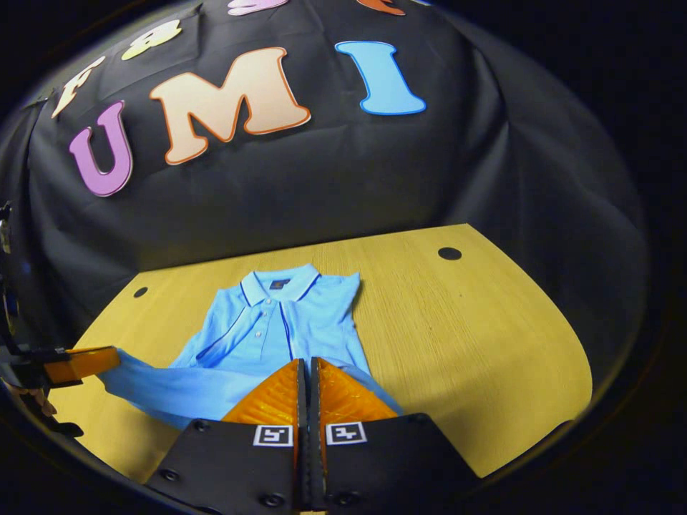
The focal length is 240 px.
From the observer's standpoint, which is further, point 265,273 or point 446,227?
point 446,227

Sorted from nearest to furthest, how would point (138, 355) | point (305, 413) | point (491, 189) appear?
1. point (305, 413)
2. point (138, 355)
3. point (491, 189)

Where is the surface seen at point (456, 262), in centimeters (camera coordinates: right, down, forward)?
(23.9, 1.1, 44.1)

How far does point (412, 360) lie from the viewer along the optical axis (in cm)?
26.4

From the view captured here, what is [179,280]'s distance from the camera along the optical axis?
47.8cm

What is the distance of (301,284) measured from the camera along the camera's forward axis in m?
0.433

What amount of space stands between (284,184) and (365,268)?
270 millimetres

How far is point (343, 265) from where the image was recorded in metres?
0.480

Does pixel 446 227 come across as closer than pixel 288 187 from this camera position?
No

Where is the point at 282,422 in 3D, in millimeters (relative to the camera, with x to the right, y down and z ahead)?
(-22, 77, 69)

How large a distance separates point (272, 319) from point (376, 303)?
0.175 meters

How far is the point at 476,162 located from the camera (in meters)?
0.545

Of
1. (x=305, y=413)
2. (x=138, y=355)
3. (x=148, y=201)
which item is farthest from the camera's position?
(x=148, y=201)

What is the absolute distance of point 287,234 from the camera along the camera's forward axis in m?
0.543

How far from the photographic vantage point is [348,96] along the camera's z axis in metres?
0.390

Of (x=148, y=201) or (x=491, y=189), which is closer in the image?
(x=148, y=201)

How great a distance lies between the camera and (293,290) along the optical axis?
0.420m

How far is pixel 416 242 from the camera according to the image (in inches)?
20.80

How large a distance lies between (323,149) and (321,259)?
0.909ft

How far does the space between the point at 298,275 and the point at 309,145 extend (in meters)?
0.316

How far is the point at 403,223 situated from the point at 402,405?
488mm

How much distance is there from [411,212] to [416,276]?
0.773 ft

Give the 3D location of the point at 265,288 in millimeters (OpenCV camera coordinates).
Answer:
(-155, 71, 436)
